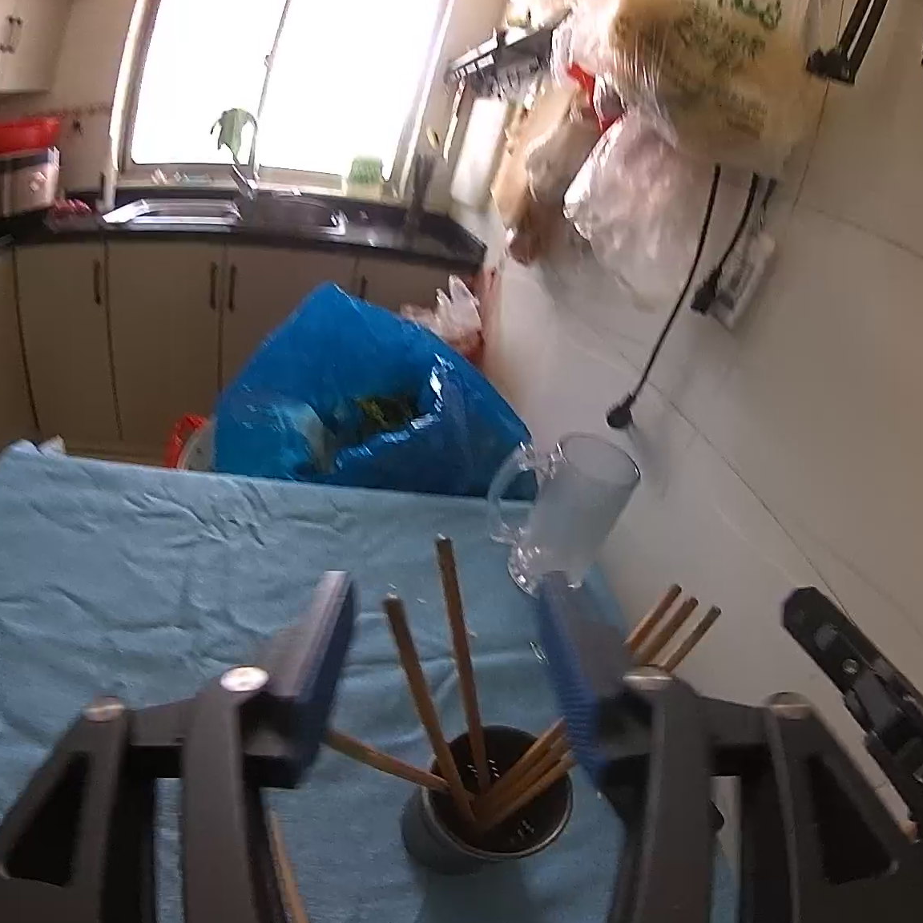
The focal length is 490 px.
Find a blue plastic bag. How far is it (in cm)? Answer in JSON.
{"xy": [364, 394], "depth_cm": 77.2}
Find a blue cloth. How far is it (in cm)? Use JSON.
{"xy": [130, 562], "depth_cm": 36.9}
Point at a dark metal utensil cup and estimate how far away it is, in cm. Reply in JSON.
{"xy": [489, 811], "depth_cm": 23.0}
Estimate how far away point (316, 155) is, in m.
1.56
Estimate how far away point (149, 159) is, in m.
1.41
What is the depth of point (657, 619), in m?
0.23
